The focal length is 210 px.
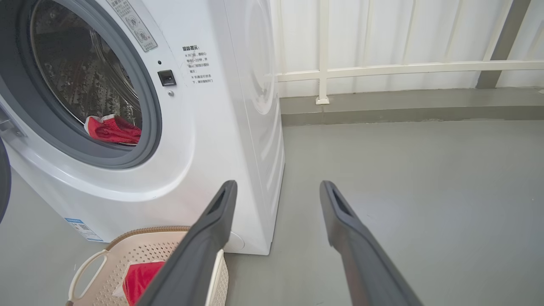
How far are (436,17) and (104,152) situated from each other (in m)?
1.375

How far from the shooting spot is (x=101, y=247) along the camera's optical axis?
25.56 inches

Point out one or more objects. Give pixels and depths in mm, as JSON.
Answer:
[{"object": "white railing", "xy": [403, 67], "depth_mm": 1029}]

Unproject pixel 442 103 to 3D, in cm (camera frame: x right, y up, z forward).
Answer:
(85.3, 33.6, 100.8)

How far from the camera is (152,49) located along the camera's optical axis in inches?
11.04

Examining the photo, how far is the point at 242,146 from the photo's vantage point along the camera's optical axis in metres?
0.338

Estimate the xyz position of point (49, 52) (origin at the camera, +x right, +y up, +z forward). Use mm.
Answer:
(-481, 257, 427)

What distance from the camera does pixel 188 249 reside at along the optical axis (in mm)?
69

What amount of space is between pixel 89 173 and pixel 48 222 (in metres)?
0.591

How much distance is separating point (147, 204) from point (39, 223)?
72.0 centimetres

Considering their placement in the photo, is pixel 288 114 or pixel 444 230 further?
pixel 288 114

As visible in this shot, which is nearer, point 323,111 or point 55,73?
point 55,73

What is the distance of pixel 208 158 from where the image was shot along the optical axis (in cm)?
35.8

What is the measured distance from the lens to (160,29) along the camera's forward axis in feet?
0.814

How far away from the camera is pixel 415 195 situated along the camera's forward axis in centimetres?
66.2

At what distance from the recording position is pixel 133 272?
0.407 m

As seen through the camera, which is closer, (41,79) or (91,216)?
(41,79)

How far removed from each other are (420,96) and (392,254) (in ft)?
3.217
